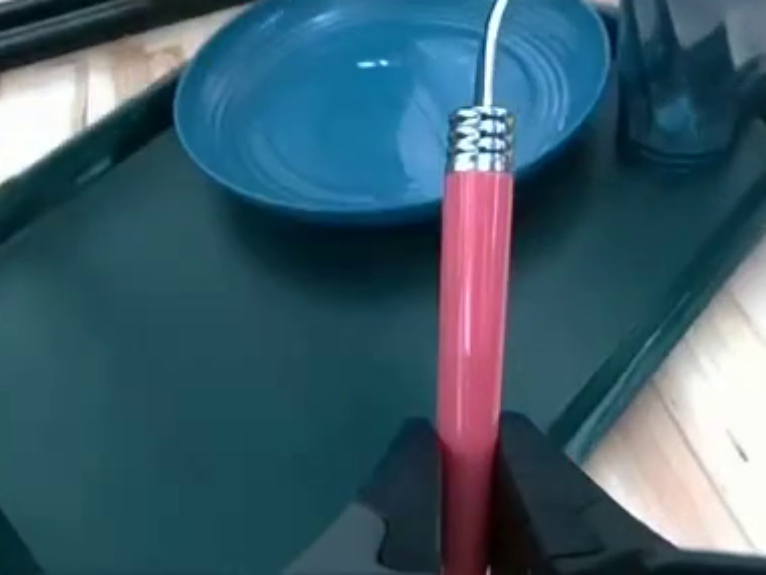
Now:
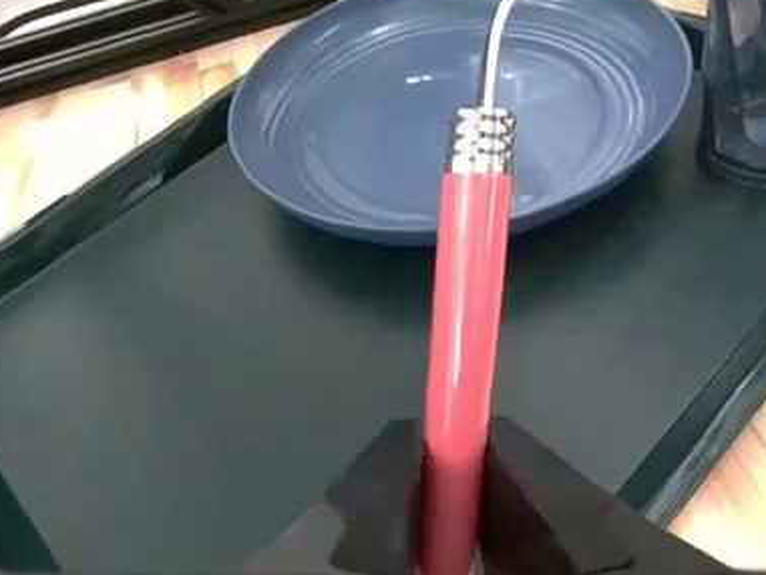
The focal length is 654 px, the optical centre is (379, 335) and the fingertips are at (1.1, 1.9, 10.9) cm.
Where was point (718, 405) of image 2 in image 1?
[626, 363]
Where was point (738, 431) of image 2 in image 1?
[640, 387]
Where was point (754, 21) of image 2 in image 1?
[656, 18]
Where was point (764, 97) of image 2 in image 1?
[671, 88]
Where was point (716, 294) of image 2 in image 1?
[628, 268]
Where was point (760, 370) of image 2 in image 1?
[663, 333]
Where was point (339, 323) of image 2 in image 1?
[284, 304]
